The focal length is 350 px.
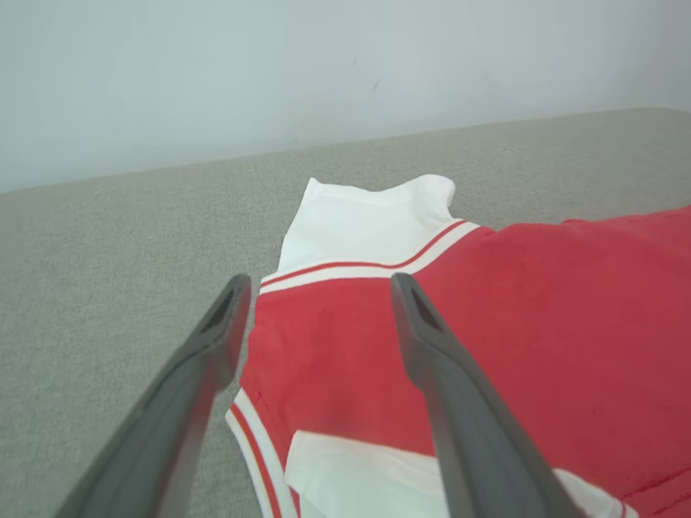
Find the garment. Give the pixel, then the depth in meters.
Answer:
(539, 316), 0.227 meters

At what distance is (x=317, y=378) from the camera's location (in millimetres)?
188

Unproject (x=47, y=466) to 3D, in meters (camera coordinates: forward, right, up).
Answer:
(0.149, -0.146, -0.102)

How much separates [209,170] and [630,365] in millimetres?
361

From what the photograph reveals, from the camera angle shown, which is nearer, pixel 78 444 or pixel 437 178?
pixel 78 444

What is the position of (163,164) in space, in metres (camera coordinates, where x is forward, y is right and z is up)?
(0.486, -0.263, 0.138)

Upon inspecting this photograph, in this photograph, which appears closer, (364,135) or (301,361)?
(301,361)

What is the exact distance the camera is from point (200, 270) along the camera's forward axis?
234 mm

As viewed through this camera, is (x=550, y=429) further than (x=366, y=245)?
No

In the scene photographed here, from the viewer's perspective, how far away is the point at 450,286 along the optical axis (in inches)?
9.16

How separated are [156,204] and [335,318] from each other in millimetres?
194

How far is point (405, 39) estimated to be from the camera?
477mm

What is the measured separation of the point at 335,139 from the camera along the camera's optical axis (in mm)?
545

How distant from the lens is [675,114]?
0.504 metres

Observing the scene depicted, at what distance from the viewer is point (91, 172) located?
45.8 centimetres

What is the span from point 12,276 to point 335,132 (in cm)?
43.6

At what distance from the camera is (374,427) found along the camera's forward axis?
170 millimetres

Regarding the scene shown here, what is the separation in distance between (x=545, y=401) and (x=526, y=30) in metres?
0.542
